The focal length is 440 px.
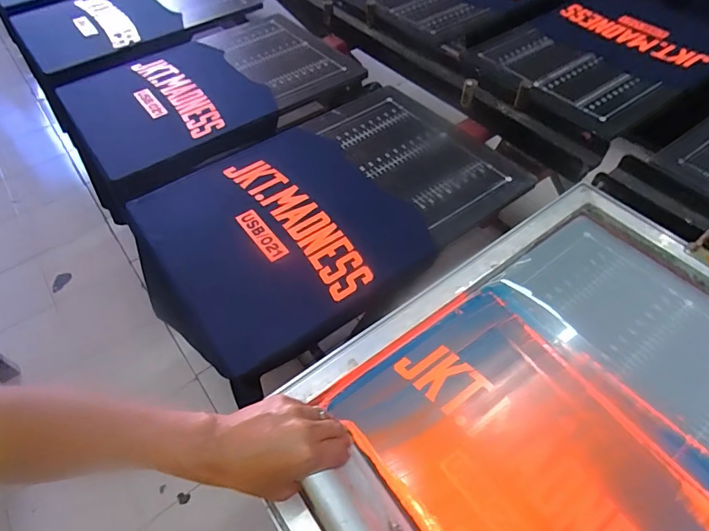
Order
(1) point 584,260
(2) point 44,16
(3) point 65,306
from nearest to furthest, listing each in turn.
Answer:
(1) point 584,260 < (2) point 44,16 < (3) point 65,306

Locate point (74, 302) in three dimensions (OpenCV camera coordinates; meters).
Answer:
(-1.032, 0.137, 1.569)

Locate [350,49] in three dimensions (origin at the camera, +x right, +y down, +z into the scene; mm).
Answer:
(-10, -527, 1059)

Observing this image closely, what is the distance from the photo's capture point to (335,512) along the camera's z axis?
0.362 m

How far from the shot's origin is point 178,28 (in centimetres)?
112.1

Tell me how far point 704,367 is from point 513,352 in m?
0.224

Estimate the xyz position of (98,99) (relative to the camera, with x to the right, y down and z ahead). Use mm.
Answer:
(-580, -376, 966)

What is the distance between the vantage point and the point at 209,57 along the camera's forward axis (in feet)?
3.344

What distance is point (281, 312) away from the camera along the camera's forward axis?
618 millimetres

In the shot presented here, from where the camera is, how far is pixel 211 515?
1166 mm

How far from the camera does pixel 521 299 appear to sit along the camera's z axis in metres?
0.618

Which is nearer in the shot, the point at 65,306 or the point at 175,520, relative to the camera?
the point at 175,520

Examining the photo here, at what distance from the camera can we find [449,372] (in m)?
0.556

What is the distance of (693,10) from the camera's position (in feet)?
4.500

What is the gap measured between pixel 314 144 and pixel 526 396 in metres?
0.558

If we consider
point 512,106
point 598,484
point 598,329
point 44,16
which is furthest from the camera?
point 44,16

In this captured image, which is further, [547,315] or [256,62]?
[256,62]

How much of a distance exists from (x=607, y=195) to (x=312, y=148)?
502mm

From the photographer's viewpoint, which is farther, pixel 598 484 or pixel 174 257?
pixel 174 257

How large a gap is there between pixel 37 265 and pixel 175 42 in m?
1.085

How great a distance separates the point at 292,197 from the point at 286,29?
0.579 meters

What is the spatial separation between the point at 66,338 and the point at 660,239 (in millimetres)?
1716

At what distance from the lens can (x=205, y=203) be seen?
727 mm
